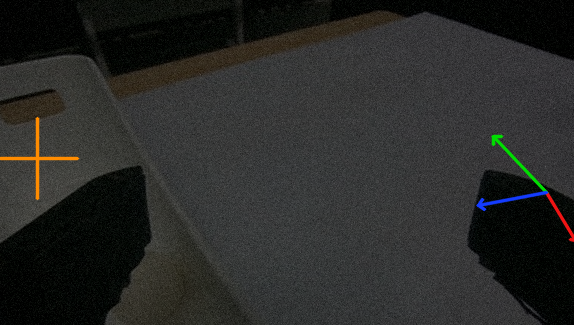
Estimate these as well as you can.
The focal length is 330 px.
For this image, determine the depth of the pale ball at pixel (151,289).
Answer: 18.2 centimeters
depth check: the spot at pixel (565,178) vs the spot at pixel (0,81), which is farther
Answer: the spot at pixel (565,178)
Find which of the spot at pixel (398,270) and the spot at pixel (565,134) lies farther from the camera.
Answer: the spot at pixel (565,134)
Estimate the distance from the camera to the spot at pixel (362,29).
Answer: 59.7 centimeters
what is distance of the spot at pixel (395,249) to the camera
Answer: 23.7 centimeters
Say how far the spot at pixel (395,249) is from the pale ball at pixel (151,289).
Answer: 16.5 centimeters
